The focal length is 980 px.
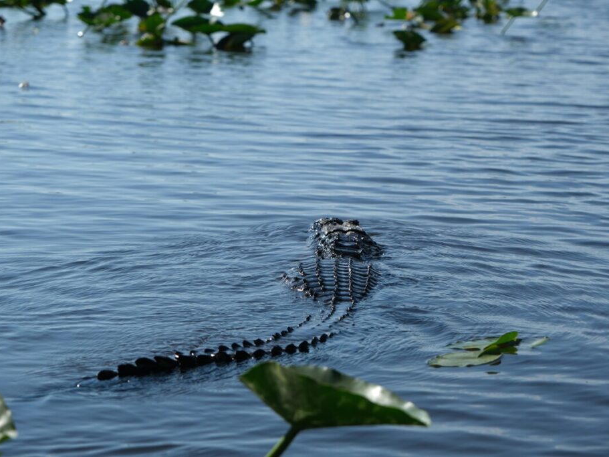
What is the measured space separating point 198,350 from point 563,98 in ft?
29.7

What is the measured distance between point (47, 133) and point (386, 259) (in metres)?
4.69

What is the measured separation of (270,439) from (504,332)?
173cm

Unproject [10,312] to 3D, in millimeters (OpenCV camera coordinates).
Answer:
(-1515, 430, 5058)

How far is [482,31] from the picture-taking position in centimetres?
1949

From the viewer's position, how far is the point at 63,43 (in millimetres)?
15994

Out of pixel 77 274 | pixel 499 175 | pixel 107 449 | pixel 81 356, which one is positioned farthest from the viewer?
pixel 499 175

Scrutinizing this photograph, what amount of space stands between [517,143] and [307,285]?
16.4 ft

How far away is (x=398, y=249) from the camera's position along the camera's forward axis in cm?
664

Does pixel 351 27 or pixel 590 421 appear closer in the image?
pixel 590 421

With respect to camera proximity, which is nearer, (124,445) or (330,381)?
(330,381)

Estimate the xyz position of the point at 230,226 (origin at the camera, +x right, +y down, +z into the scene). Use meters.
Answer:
(-0.53, -0.01, 7.00)

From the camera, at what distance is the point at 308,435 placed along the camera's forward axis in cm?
380

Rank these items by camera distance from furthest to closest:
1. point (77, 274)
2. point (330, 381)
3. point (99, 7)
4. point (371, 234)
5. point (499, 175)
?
point (99, 7)
point (499, 175)
point (371, 234)
point (77, 274)
point (330, 381)

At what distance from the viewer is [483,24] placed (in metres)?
20.8

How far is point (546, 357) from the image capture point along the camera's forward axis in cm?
463

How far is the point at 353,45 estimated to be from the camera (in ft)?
55.9

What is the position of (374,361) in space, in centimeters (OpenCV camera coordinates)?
(32, 61, 452)

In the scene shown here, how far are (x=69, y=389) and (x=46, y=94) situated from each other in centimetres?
819

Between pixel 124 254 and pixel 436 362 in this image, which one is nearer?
pixel 436 362

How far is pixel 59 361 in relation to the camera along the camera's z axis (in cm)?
439

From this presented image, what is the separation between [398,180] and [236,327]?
3824mm

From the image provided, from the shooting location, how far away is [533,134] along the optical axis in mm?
10408
